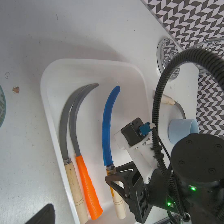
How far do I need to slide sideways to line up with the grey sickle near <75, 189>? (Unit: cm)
Left: 8.2 cm

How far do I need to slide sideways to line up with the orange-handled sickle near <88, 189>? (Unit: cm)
Left: 5.9 cm

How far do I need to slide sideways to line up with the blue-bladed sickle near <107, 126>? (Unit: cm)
Left: 1.3 cm

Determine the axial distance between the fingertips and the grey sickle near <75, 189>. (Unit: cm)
Roughly 14.3 cm

